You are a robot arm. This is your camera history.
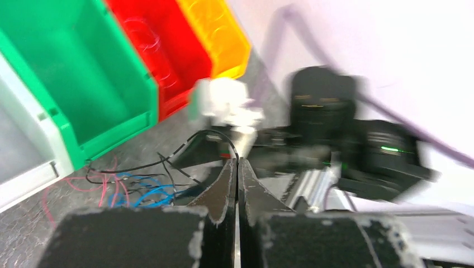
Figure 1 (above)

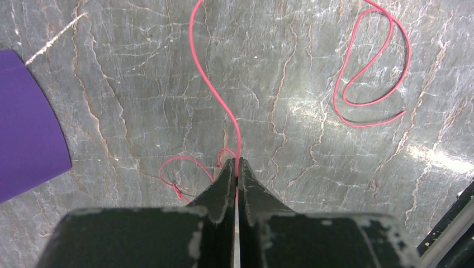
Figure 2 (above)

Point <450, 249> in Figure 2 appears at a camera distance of 20.1 centimetres.
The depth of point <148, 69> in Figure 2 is 16.0 centimetres.
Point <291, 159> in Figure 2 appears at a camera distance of 17.8 centimetres.
